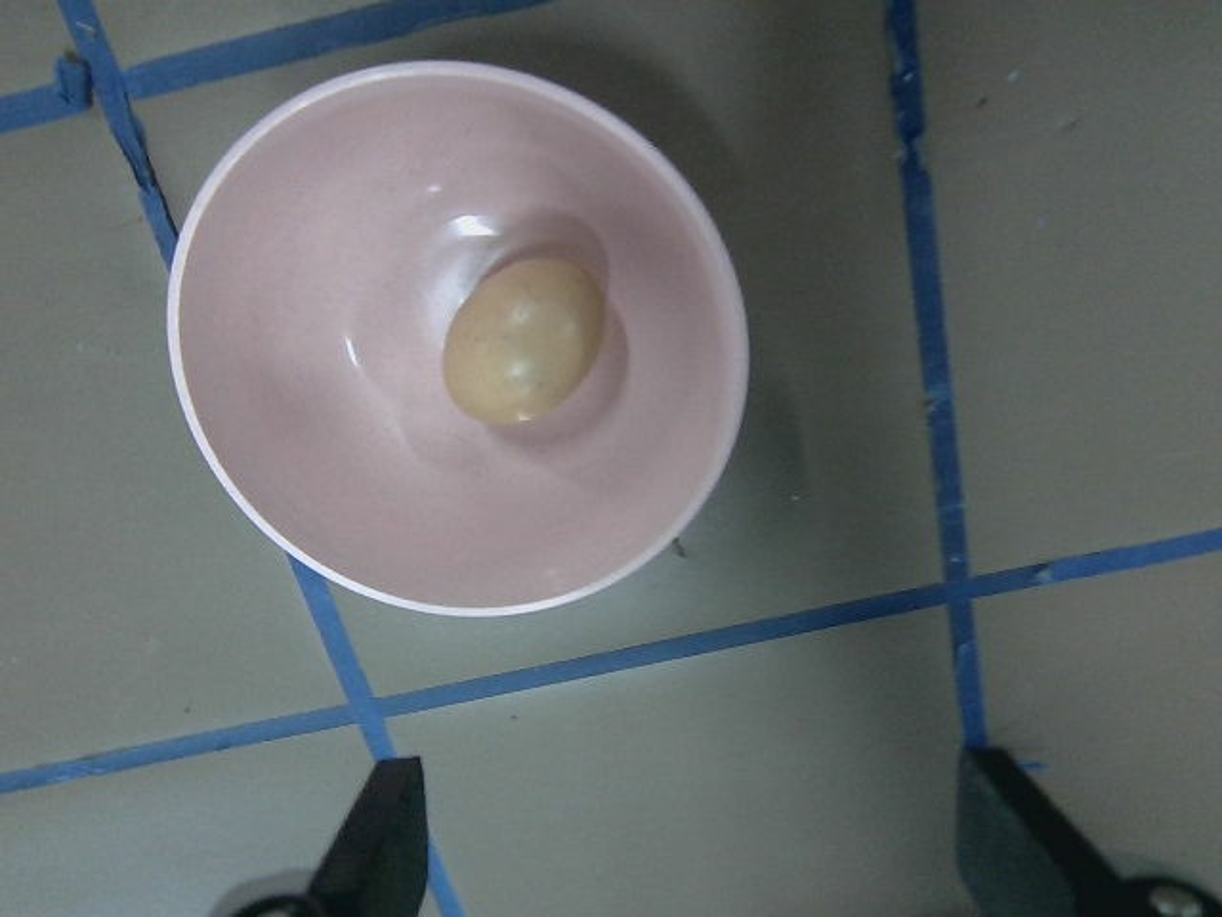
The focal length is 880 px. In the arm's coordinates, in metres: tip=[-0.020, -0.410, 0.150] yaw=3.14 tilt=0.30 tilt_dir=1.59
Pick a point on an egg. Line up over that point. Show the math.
Egg: at (524, 339)
Going straight down, the gripper lands at: (654, 512)
Error right in the image ≈ -0.037 m
Error up in the image ≈ 0.051 m
Image right, in the arm's axes = (cos(yaw), sin(yaw)) = (cos(3.14), sin(3.14)) = (-1.000, 0.002)
Image up, in the arm's axes = (-sin(yaw), cos(yaw)) = (-0.002, -1.000)
Move = error right × image right + error up × image up = -0.037 × (-1.000, 0.002) + 0.051 × (-0.002, -1.000) = (0.037, -0.051) m
Goal = tip + move = (-0.020, -0.410) + (0.037, -0.051) = (0.017, -0.461) m
Distance to move = √(0.037² + (-0.051)²) = 0.063 m
Lined up already (within 0.02 m)? 0.063 ≥ 0.02, so no
